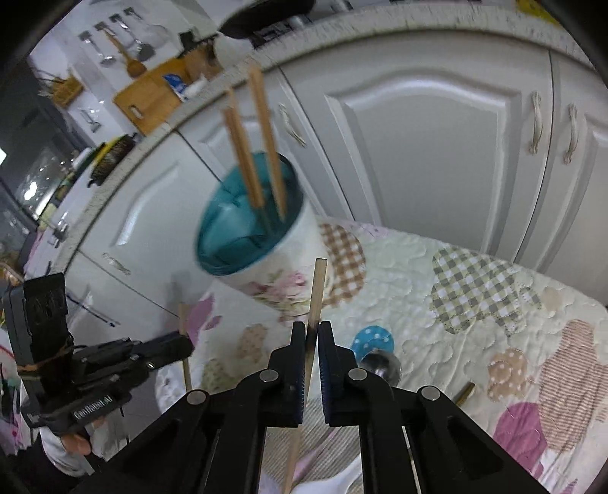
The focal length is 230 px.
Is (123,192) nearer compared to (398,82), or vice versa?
(398,82)

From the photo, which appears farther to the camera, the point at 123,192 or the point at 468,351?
the point at 123,192

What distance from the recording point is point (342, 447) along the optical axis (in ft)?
0.54

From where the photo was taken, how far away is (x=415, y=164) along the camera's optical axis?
14.46 inches

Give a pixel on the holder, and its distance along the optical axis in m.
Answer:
(266, 247), 0.168 m

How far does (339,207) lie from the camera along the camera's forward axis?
0.59m

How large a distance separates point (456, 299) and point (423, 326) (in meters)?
0.04

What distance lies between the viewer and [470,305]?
0.18 meters

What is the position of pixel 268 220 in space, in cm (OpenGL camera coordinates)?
(-4.0, 5.3, -24.3)

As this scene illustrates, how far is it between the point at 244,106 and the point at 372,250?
0.41 m

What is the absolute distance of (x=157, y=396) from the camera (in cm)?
28.3

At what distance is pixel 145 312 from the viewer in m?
0.61

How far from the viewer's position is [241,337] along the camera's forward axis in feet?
0.91

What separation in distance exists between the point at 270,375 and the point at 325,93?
420mm

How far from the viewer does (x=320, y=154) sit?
456mm

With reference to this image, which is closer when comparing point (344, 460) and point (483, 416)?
point (483, 416)

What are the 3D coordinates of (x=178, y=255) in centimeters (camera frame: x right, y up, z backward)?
(-41.5, 4.6, -68.0)

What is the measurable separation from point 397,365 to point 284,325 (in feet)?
0.45
